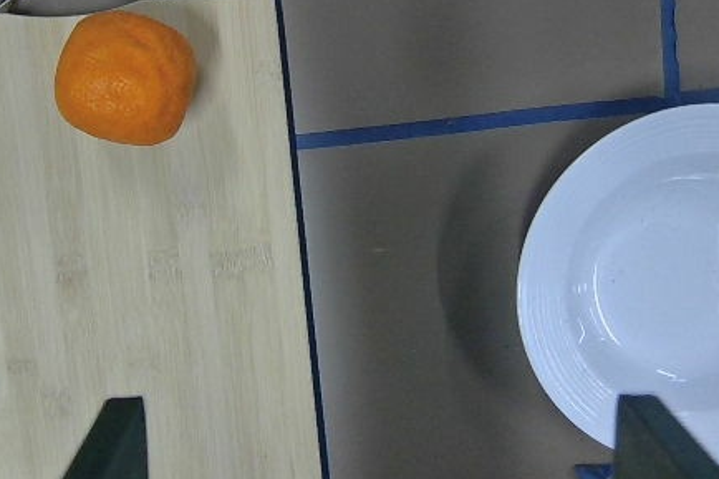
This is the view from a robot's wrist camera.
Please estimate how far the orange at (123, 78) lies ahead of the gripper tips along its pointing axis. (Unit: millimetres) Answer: 240 millimetres.
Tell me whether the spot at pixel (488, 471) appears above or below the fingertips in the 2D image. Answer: Below.
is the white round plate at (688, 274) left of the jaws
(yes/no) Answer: No.
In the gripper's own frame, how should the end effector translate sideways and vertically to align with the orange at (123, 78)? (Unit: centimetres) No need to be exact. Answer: Left by 11 centimetres; up by 6 centimetres.
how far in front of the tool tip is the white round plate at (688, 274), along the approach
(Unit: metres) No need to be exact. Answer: 0.32 metres.
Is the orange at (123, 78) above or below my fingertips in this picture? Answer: Above.
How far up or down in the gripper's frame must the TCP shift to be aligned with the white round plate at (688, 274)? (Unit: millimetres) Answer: Down by 61 millimetres.
